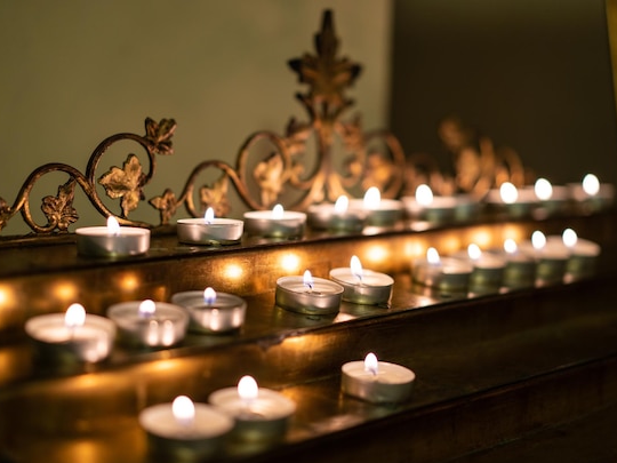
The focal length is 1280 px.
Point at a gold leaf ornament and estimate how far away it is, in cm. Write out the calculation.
Pixel: (125, 183)
Edge pixels: (123, 215), (129, 154)
Size in the image = sqrt((129 - 123)^2 + (215 - 154)^2) = 61 px
True size: about 3.2 cm
Distance from the camera = focal length * true size / size in the image = 1280 * 3.2 / 61 = 67.1 cm
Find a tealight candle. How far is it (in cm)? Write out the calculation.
Pixel: (185, 429)
Edge pixels: (139, 424), (229, 431)
Size in the image = sqrt((229 - 139)^2 + (431 - 424)^2) = 90 px
True size: about 3.8 cm
Distance from the camera = focal length * true size / size in the image = 1280 * 3.8 / 90 = 54.0 cm
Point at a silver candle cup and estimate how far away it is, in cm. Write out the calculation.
Pixel: (71, 338)
Edge pixels: (29, 336), (113, 341)
Size in the image = sqrt((113 - 29)^2 + (341 - 336)^2) = 84 px
True size: about 3.7 cm
Distance from the camera = focal length * true size / size in the image = 1280 * 3.7 / 84 = 56.4 cm
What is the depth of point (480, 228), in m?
0.87
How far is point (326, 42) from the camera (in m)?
0.81
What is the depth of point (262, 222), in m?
0.73
